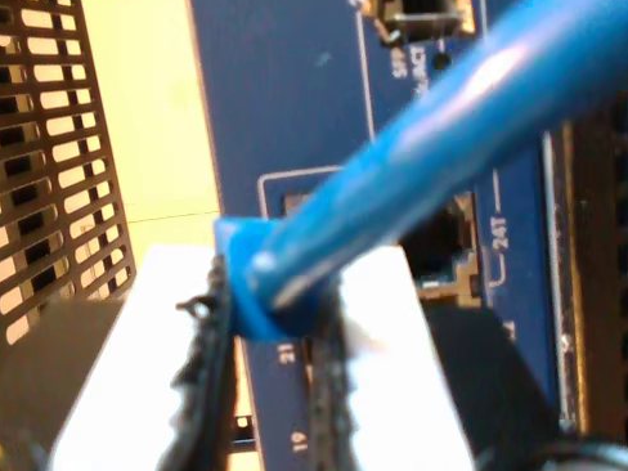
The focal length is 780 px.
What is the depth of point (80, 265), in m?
0.443
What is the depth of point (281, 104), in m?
0.104
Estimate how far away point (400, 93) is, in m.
0.102
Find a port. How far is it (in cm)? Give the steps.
Location: (411, 4)
Edge pixels: (363, 6), (461, 6)
Span in pixels = 461 - 363 = 98 px
Physical span ≈ 1.2 cm
Depth = focal length × physical span / span in pixels = 780 × 1.2 / 98 = 9.6 cm
